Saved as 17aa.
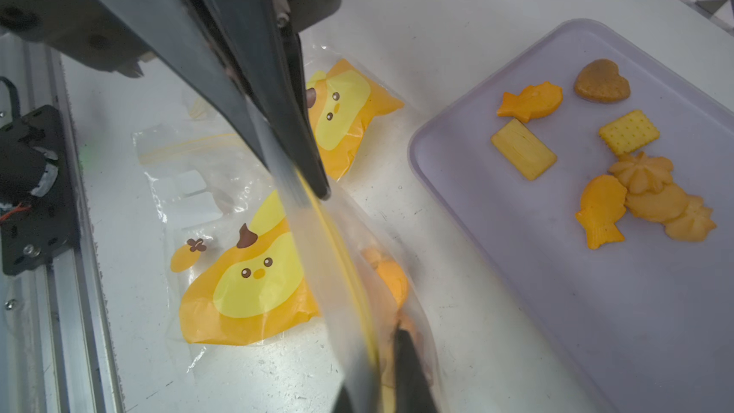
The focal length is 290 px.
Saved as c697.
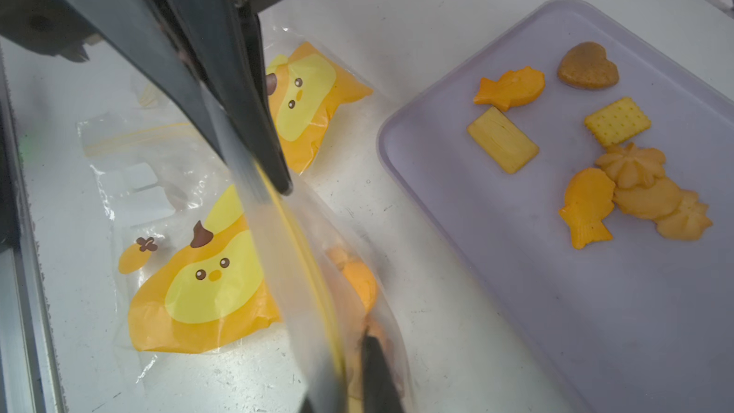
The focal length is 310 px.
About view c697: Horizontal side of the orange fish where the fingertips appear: left
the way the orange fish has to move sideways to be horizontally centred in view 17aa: left.
